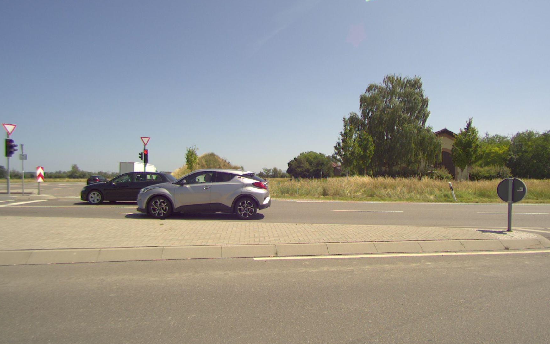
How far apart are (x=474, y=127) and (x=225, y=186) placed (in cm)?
2336

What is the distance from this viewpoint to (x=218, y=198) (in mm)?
9557

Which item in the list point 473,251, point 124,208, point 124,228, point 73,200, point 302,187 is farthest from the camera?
point 302,187

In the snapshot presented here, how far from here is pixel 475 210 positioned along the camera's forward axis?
12.4 m

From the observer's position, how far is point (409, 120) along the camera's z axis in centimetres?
4586

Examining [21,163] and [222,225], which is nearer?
[222,225]

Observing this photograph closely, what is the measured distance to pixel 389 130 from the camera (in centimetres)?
4490

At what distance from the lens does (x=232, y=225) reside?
719 centimetres

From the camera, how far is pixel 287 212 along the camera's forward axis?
35.0 feet

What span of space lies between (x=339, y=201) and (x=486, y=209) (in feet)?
19.7

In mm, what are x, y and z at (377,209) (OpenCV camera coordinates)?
(4030, 1411, 12282)

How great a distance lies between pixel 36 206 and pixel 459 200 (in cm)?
1915

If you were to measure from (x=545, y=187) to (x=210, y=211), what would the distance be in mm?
23877

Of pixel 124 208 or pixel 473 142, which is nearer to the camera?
pixel 124 208

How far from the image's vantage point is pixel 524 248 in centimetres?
646

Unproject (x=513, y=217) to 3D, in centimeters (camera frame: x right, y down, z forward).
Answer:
(807, 149, 1054)

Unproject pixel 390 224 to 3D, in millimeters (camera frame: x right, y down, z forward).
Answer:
(2938, 1283, 7942)

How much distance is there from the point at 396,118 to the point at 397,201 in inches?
1257

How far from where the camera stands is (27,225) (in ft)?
21.5

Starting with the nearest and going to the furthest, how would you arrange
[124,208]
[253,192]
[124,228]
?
[124,228]
[253,192]
[124,208]

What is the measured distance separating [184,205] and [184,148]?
30.9 m

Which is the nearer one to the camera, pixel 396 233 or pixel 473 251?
pixel 473 251

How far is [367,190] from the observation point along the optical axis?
20.9 meters
